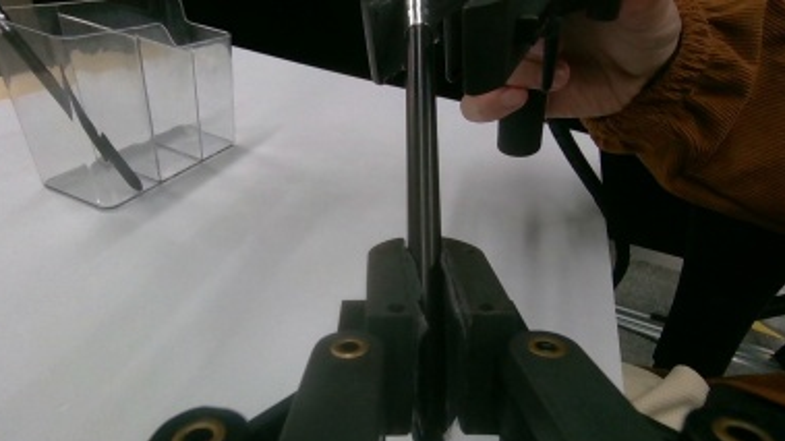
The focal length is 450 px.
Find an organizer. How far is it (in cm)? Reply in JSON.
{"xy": [119, 71], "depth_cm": 24.5}
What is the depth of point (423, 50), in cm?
13.5
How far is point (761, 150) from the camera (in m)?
0.26
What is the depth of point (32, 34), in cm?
21.8
